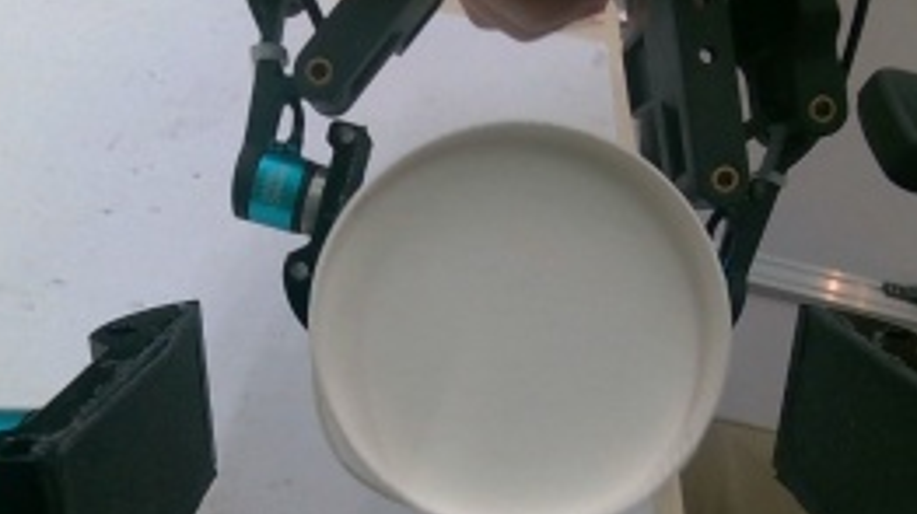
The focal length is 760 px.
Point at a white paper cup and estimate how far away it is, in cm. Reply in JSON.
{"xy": [523, 312], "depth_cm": 10.3}
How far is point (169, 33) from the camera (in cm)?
41.0
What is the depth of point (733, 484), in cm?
36.7
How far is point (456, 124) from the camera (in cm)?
38.5
